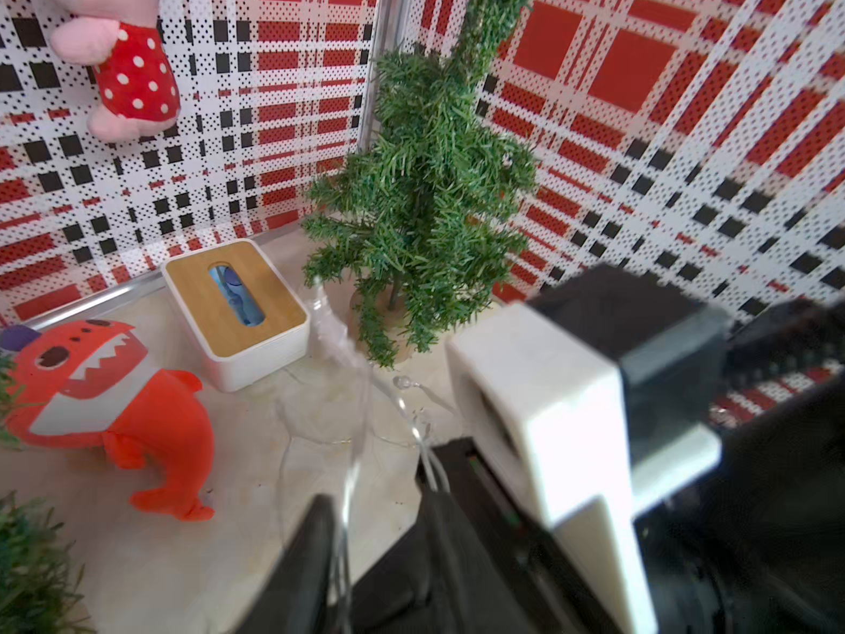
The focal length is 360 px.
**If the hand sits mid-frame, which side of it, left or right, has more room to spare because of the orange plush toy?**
right

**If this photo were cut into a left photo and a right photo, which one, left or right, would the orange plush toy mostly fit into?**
left

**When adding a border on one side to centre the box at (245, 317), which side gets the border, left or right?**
left

